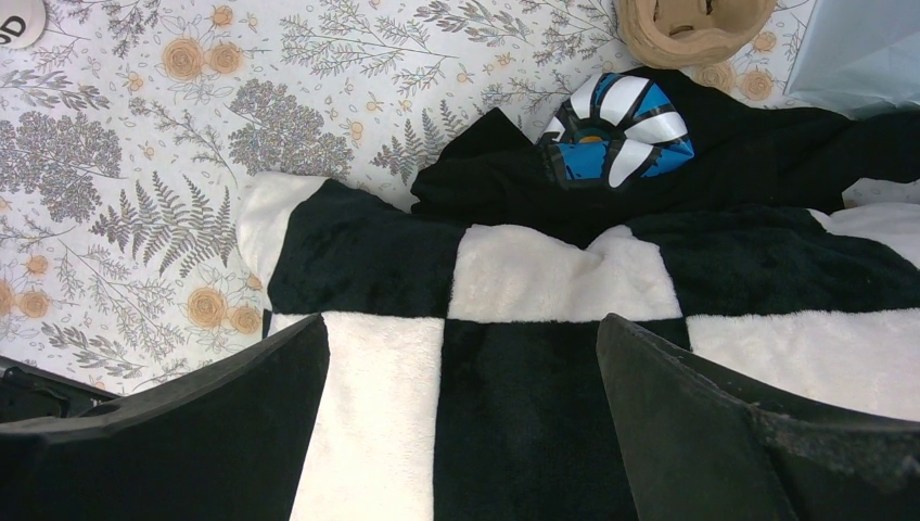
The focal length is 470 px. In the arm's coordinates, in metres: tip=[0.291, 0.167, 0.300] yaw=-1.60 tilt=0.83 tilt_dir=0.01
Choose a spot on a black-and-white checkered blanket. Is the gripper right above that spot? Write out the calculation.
Black-and-white checkered blanket: at (464, 433)
Spot straight below the gripper: (473, 283)
Offset right in the image ≈ -0.004 m
Offset up in the image ≈ -0.087 m
Image right, in the arm's axes = (cos(yaw), sin(yaw)) = (cos(-1.60), sin(-1.60)) = (-0.029, -1.000)
Image up, in the arm's axes = (-sin(yaw), cos(yaw)) = (1.000, -0.029)
Move = offset right * image right + offset up * image up = -0.004 * (-0.029, -1.000) + (-0.087) * (1.000, -0.029) = (-0.087, 0.007) m
Target = tip + move = (0.291, 0.167) + (-0.087, 0.007) = (0.204, 0.174) m
Length of the move = sqrt((-0.087)^2 + 0.007^2) = 0.087 m
Lined up (within 0.02 m)? 0.087 >= 0.02, so no
